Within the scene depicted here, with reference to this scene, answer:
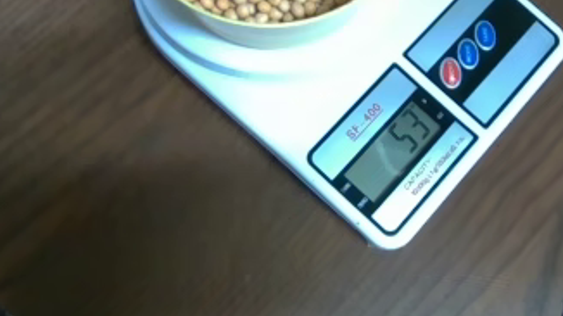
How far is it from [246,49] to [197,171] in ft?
0.220

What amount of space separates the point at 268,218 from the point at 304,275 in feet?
0.106

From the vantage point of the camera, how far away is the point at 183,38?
26.4cm

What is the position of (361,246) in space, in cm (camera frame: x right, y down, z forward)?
(3.8, 4.2, 27.0)

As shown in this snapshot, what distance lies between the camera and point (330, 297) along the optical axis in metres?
0.263

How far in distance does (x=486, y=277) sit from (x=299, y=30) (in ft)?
0.477

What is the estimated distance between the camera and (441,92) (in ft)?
0.901

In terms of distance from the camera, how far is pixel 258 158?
0.932ft

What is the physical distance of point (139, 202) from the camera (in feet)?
0.912

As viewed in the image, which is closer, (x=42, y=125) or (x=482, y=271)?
(x=482, y=271)

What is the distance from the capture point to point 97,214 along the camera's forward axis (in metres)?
0.276

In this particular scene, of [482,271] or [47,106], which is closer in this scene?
[482,271]

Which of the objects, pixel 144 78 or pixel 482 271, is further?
pixel 144 78

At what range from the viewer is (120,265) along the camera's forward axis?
26.9 centimetres

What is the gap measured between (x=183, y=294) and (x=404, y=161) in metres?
0.121

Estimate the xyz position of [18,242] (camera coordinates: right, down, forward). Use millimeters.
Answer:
(-127, 41, 273)

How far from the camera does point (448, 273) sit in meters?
0.265

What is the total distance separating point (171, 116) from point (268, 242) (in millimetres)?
83

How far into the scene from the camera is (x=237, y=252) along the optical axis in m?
0.269

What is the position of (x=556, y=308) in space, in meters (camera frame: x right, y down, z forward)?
(0.128, 0.070, 0.259)

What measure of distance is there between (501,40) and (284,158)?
12.8 cm
